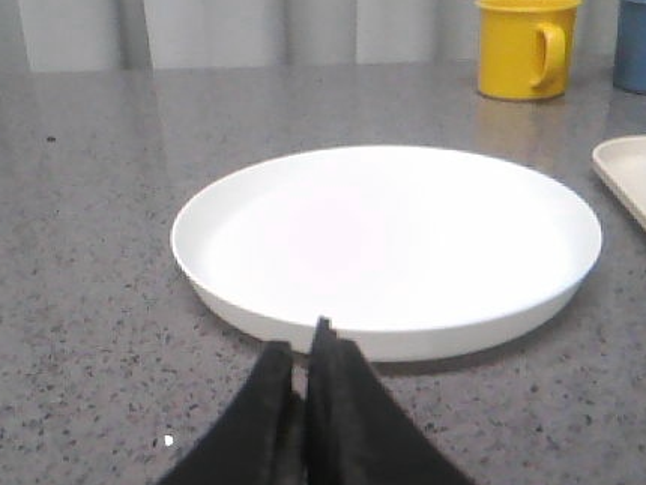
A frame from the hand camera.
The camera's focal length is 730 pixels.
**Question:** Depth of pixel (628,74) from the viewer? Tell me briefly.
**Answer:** Around 22.6 inches.

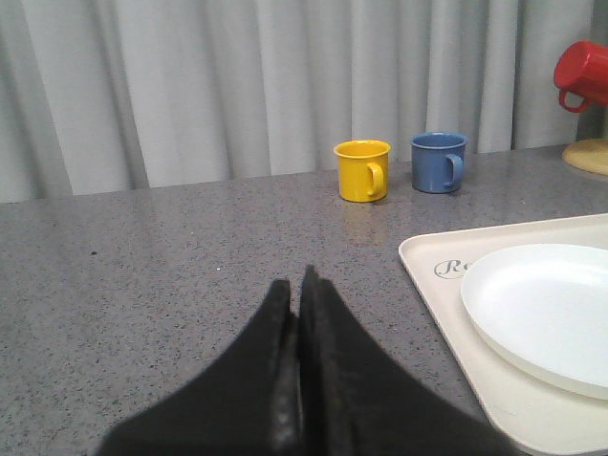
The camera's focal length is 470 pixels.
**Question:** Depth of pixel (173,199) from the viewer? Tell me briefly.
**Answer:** Around 27.8 inches.

